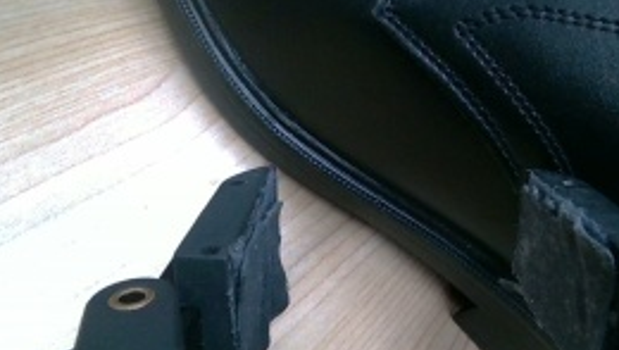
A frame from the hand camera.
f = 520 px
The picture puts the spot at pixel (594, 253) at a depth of 7.0 cm.
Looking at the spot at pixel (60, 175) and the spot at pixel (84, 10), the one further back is the spot at pixel (84, 10).
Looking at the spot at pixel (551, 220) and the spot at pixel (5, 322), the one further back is the spot at pixel (5, 322).
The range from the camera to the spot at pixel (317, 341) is 13.8 cm.
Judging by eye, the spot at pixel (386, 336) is 14.4 cm from the camera.
